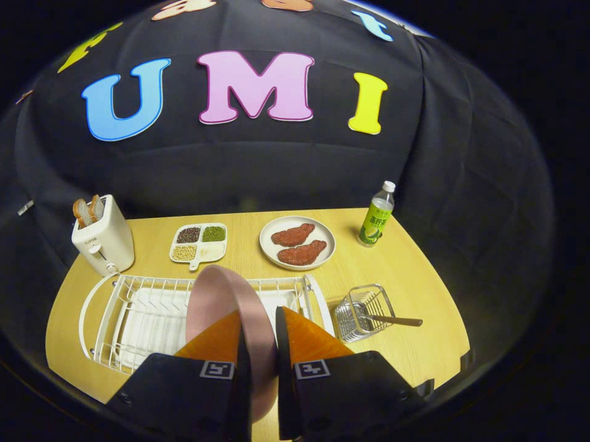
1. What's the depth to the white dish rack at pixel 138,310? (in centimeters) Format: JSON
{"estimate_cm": 29.4}
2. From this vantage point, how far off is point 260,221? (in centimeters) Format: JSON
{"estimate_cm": 60.4}
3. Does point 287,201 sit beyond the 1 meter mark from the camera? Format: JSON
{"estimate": false}
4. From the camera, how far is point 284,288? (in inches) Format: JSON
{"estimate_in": 16.2}
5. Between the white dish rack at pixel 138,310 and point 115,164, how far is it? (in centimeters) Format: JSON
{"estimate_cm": 50.9}
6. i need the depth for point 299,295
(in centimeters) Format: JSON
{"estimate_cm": 39.3}
